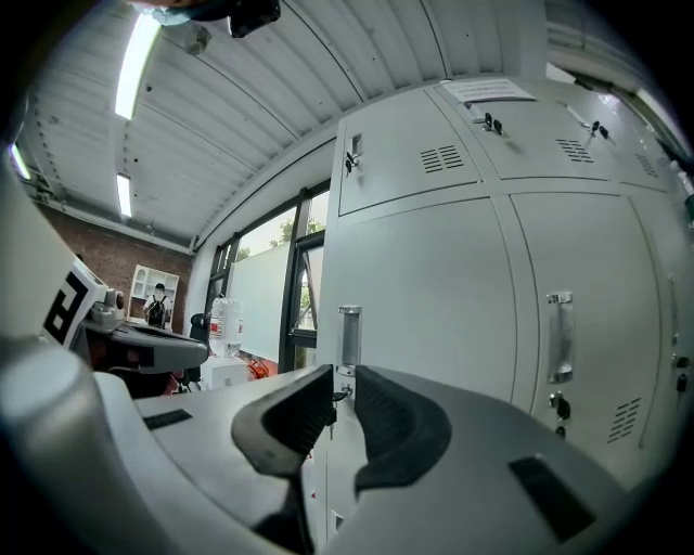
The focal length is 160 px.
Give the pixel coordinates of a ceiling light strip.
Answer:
(137, 61)

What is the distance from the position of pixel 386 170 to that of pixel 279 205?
200.9 cm

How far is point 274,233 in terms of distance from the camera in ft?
6.148

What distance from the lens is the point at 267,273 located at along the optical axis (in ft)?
5.741

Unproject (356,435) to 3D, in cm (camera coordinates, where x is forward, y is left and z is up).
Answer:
(19.5, -1.5, -23.2)

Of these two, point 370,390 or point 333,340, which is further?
point 333,340

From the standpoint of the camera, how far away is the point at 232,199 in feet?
6.218

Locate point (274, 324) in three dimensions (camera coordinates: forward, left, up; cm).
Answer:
(153.0, 71.2, -41.8)

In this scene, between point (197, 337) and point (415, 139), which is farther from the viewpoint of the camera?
point (197, 337)

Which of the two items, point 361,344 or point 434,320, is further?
point 361,344

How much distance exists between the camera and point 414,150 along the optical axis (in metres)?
0.251

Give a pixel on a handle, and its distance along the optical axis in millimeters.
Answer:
[348, 338], 238 millimeters

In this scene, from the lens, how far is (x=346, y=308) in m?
0.252

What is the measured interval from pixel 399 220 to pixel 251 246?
2.453 m

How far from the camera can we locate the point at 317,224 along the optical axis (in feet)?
5.065

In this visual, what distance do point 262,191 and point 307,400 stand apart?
84.17 inches

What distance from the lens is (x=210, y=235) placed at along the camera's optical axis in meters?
2.543

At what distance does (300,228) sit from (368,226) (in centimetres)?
140.3

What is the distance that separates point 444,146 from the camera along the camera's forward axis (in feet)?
0.724
